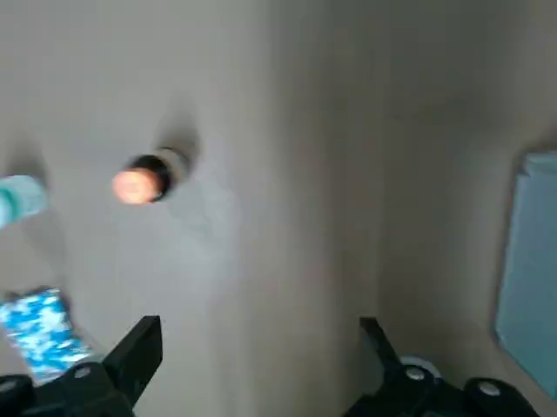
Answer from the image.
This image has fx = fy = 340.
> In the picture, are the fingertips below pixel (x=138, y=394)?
No.
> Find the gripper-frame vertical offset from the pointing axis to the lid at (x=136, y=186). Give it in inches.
Up 2.2 inches.
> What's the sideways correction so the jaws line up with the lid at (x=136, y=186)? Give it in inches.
Left 4.5 inches.
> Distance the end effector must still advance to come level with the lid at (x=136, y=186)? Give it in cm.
13.1 centimeters.
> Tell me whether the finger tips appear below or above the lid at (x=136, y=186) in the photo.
Below.
